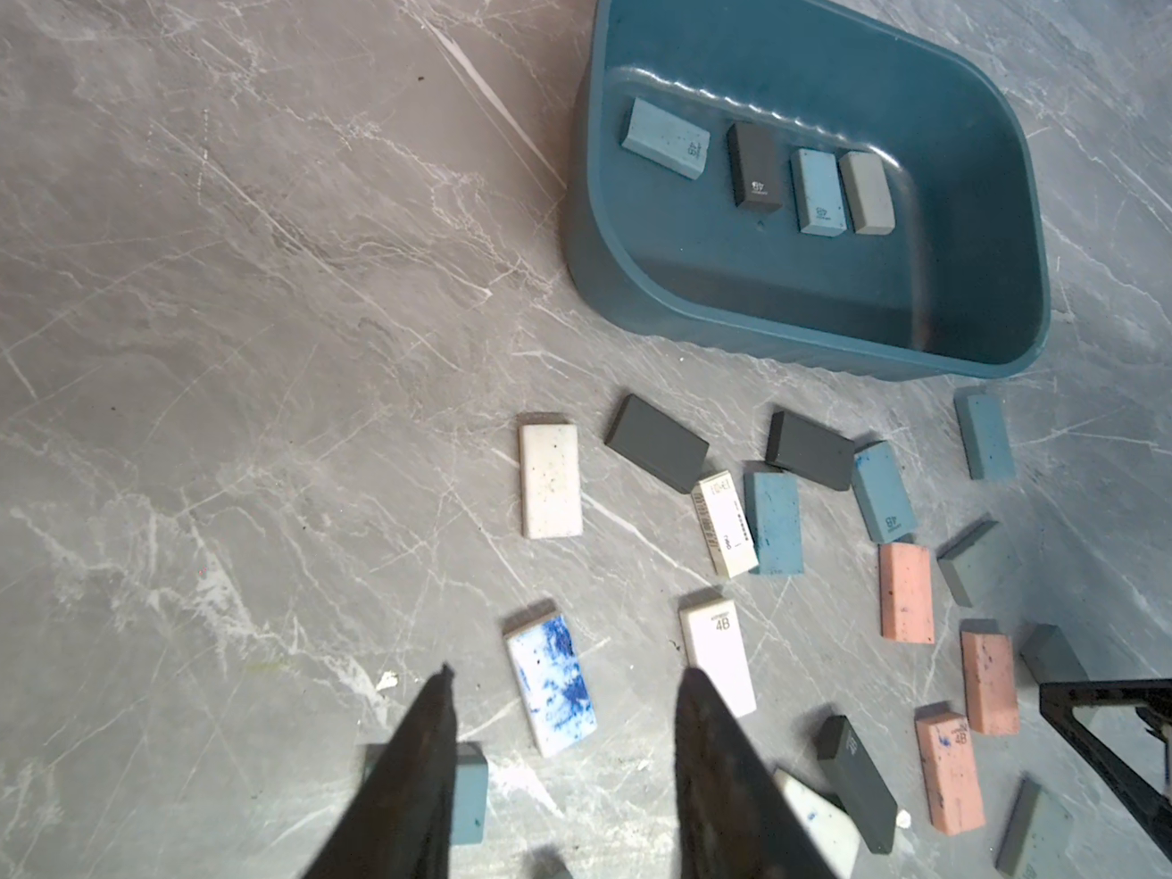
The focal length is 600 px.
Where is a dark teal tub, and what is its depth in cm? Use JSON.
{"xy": [926, 300], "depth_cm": 34.9}
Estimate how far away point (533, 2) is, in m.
0.316
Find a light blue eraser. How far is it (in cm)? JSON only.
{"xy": [992, 464], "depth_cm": 33.6}
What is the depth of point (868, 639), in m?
0.297
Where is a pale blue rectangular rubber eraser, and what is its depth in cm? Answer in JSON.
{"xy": [813, 166], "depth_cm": 33.6}
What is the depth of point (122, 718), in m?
0.200
